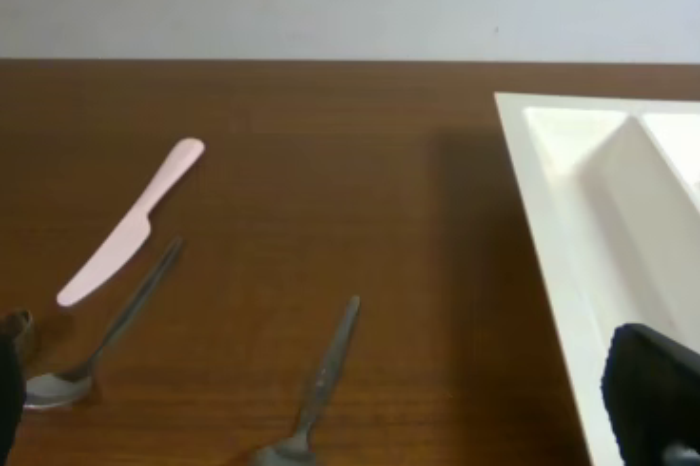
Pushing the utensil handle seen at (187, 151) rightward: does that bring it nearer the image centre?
yes
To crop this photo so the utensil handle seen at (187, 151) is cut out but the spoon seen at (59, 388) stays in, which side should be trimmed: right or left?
right
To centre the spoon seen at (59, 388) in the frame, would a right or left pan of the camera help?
left
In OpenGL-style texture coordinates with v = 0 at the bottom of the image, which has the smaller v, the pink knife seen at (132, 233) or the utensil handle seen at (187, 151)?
the pink knife
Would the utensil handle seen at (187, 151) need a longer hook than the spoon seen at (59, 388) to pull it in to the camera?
yes
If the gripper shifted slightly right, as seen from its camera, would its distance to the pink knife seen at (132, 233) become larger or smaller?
larger
